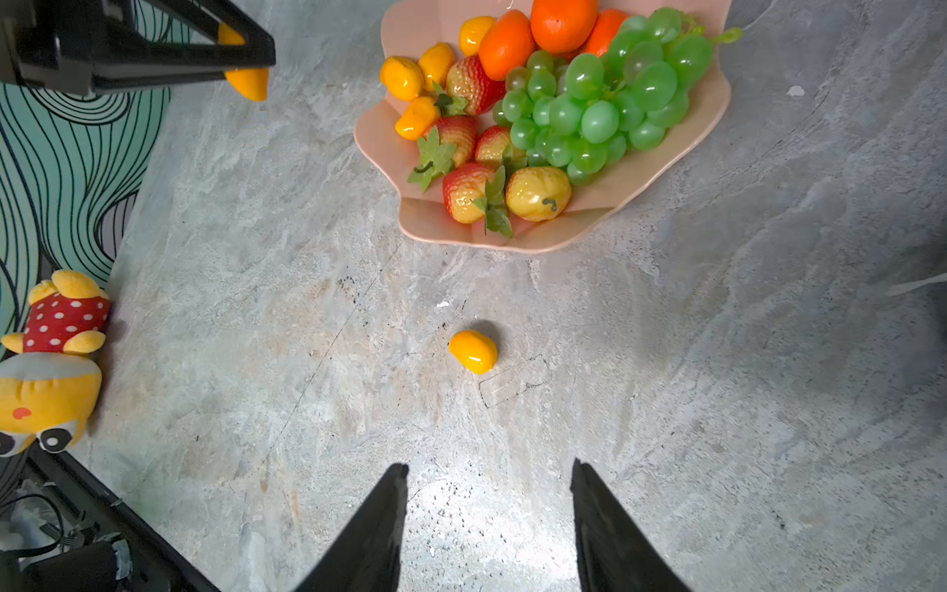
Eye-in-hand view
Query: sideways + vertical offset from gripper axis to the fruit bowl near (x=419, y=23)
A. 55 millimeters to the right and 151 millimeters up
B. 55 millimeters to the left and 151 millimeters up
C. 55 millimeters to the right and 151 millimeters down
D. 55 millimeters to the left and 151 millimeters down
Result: B
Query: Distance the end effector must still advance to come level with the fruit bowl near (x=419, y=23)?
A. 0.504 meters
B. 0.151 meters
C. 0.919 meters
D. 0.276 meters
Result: D
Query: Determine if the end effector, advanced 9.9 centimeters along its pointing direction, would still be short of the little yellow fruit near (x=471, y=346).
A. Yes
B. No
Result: A
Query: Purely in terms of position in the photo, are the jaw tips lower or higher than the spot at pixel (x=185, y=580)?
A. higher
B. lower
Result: A
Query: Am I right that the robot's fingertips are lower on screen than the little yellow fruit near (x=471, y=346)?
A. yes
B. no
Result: A
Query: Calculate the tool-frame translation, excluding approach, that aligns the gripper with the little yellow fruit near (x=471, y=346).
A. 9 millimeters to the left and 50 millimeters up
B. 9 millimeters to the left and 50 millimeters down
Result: B
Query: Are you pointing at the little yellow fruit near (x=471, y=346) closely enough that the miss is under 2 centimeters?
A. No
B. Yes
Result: A
